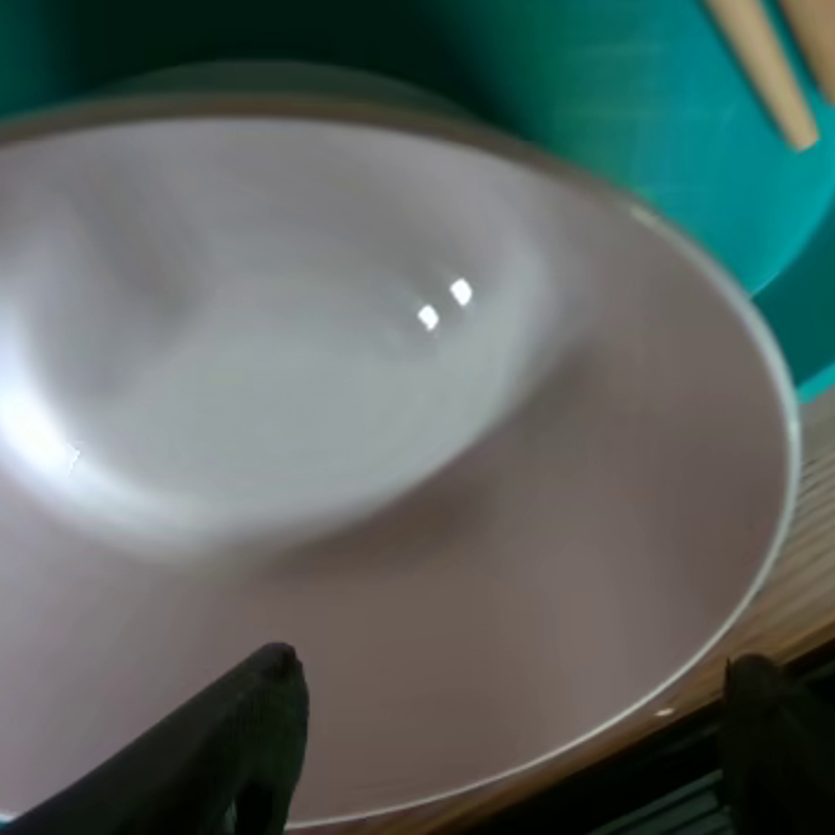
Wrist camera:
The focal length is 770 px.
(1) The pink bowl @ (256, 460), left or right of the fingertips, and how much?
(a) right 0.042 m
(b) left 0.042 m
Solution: b
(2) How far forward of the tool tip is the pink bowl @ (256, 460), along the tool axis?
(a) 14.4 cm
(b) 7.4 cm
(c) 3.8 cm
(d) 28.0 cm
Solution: c
